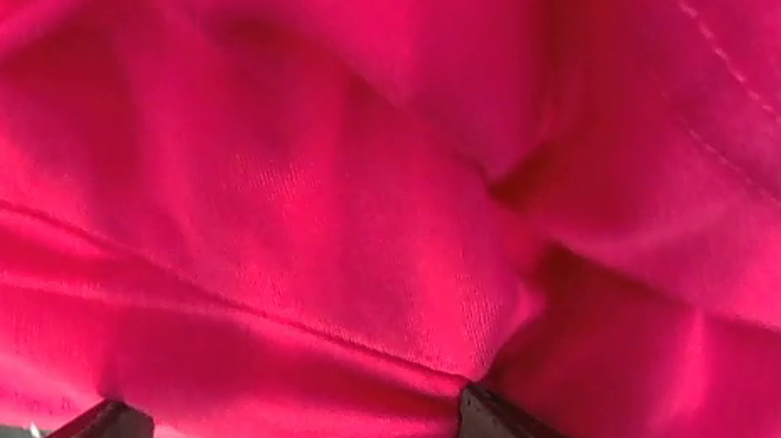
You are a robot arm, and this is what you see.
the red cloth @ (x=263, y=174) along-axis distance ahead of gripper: 16 mm
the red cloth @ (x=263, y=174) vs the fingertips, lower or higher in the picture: higher
